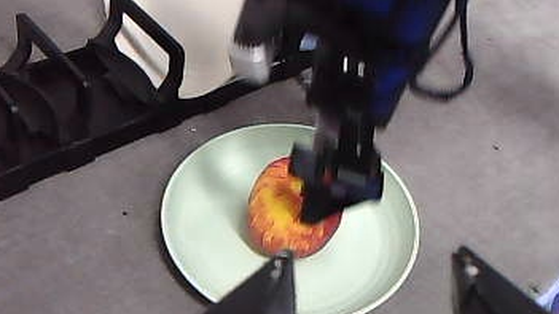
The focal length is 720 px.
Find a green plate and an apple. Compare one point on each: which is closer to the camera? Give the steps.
Green plate: at (365, 262), depth ≈ 56.4 cm
Apple: at (276, 196), depth ≈ 51.2 cm
Compare the depths: 51.2 < 56.4
Answer: apple
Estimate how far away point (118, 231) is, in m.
0.55
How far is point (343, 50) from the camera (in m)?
0.42
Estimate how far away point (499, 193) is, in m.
0.66
